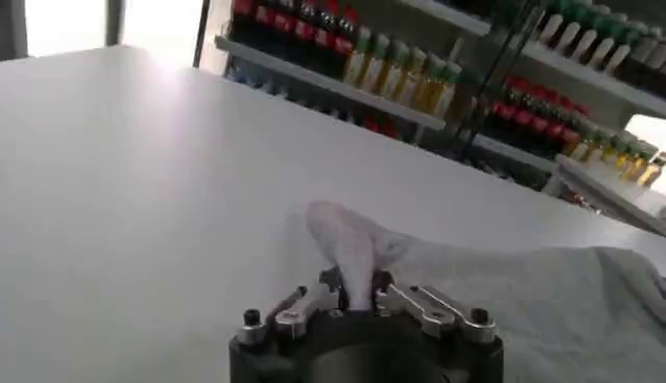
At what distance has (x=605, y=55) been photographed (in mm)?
1272

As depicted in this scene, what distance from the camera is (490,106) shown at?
3.909 feet

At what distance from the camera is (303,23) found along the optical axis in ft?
3.862

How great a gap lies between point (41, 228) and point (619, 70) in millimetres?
1754

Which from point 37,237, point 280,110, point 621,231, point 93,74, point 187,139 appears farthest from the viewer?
point 621,231

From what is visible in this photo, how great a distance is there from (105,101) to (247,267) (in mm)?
254

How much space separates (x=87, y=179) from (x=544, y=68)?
182.9 cm

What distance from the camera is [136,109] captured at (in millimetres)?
347

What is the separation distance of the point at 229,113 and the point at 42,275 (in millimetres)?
294

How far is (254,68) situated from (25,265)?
55.70 inches

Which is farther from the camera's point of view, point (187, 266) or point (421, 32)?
point (421, 32)

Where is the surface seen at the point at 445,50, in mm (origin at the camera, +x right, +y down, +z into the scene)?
(509, -662, 1557)

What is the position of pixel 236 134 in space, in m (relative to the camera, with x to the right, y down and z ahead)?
(-0.108, -0.068, 0.379)

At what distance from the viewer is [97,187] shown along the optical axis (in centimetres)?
22.7

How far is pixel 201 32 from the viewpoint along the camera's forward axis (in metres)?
1.092

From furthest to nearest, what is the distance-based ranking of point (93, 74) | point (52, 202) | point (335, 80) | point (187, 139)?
point (335, 80) → point (93, 74) → point (187, 139) → point (52, 202)

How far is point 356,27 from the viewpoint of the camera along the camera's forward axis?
3.969 feet

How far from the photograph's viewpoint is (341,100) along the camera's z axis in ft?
4.852

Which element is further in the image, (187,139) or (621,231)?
(621,231)

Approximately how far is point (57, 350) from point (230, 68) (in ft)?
5.022

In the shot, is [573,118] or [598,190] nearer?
[598,190]

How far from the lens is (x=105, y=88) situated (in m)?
0.363

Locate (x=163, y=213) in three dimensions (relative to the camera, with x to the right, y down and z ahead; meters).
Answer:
(-0.114, 0.012, 0.230)
